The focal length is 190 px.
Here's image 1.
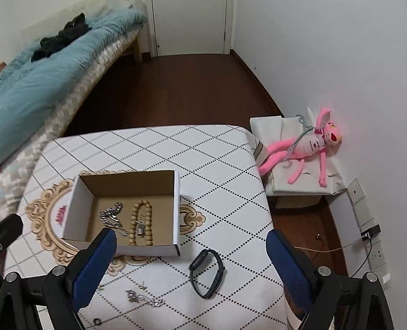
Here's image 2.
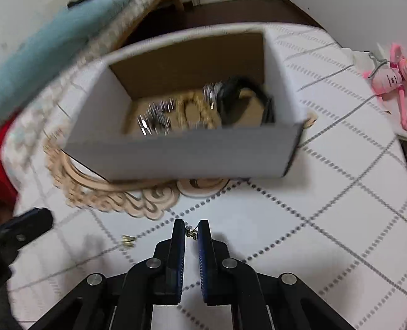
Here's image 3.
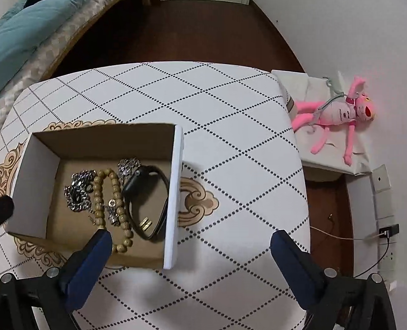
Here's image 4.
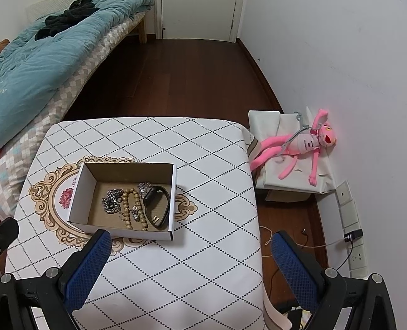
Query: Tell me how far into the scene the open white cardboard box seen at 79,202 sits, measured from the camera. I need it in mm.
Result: 283
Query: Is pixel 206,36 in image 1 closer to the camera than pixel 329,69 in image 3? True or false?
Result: false
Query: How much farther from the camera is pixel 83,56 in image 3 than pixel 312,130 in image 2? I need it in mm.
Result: 799
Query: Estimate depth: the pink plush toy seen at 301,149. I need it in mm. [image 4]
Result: 741
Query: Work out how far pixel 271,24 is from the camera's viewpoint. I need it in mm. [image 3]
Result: 1176
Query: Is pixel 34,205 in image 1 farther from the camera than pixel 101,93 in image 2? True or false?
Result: true
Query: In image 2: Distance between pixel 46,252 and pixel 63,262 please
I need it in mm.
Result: 40
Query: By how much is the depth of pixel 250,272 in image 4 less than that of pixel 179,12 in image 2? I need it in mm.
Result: 1213
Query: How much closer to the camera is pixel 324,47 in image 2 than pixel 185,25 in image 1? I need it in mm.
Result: 1467
